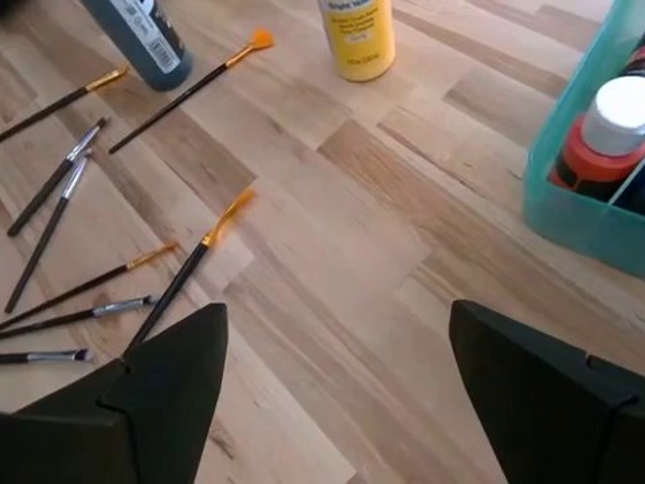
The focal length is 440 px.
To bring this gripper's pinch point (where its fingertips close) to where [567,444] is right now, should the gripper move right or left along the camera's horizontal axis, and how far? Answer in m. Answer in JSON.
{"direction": "right", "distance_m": 0.032}

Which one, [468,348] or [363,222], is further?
[363,222]

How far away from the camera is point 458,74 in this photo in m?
0.331

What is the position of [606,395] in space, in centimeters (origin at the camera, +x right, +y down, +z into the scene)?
(4.0, 2.2, 6.3)

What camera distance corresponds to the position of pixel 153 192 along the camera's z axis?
1.156 feet

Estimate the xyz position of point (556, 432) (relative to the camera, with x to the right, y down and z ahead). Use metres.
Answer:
(0.037, 0.030, 0.071)

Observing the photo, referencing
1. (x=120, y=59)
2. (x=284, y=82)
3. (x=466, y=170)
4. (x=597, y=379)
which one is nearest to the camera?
(x=597, y=379)

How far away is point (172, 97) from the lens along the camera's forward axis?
1.282ft

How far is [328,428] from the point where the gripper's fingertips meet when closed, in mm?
172

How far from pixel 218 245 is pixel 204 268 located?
0.064ft

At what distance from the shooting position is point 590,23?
0.323 m

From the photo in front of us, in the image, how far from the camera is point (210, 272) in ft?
1.024

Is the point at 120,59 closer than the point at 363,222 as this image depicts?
No

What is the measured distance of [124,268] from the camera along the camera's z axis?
32.7 cm

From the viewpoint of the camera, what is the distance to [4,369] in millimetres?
318

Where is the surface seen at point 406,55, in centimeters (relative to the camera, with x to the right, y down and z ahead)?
(6.7, -14.9, 34.9)

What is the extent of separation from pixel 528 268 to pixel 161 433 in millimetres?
249

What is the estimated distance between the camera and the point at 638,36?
0.298 metres

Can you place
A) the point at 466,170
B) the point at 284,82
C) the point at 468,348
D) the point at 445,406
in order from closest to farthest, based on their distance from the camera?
the point at 468,348 < the point at 445,406 < the point at 466,170 < the point at 284,82

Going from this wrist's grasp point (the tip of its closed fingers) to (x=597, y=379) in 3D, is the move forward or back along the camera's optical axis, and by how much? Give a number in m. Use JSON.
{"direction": "back", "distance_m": 0.043}

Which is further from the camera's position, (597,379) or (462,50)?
(462,50)

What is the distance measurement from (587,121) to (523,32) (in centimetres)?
17.5

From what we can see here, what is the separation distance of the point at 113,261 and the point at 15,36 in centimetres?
35.5

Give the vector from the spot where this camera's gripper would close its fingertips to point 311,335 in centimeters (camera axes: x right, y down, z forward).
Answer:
(-1.4, 4.1, 16.9)

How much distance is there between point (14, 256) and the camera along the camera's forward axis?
0.359 metres

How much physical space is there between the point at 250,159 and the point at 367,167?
0.094 meters

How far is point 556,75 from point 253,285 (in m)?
0.260
